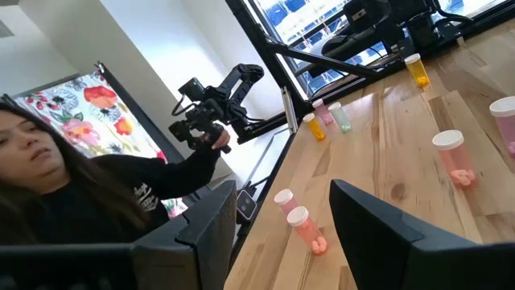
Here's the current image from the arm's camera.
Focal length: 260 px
If the gripper moves 80mm in the direction it points, is it still short of the white cap at (447, 139), or not?
[A] Yes
[B] No
=> A
hmm, the white cap at (447, 139)... left of my hand or right?
[A] right
[B] left
=> A
how much left or right till im lined up with the pink bottle at (301, 221)
[A] left 34mm
[B] right 34mm
=> B
What's the forward offset of the pink bottle at (301, 221) from the fingertips along the tool axis?
[A] 160mm
[B] 331mm
[C] 111mm
[D] 230mm
=> A
